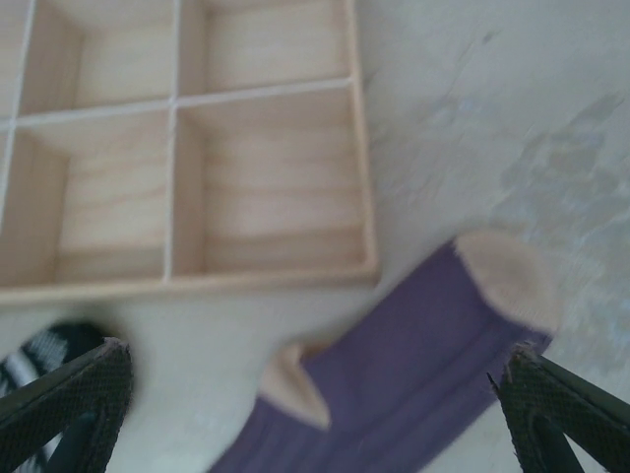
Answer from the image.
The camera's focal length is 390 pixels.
20 inches — is point (425, 367) closer than that to the camera? (yes/no)
yes

How far from the camera would you say point (313, 264) is? (Unit: inches)
9.7 inches

What's the camera's distance to point (66, 146)? (Unit: inches)
10.7 inches

Tell me the distance between point (534, 188) and point (286, 210). (Unit: inches)
6.2 inches

Quick check: how far is point (313, 264) from point (617, 301)? (Unit: inches)
7.0 inches

How much distance lies between point (425, 367) and point (613, 387), point to point? (Unit: inches)
4.0 inches

Where along the depth axis is point (534, 188), counting from the camera? (Unit: inches)
9.5 inches

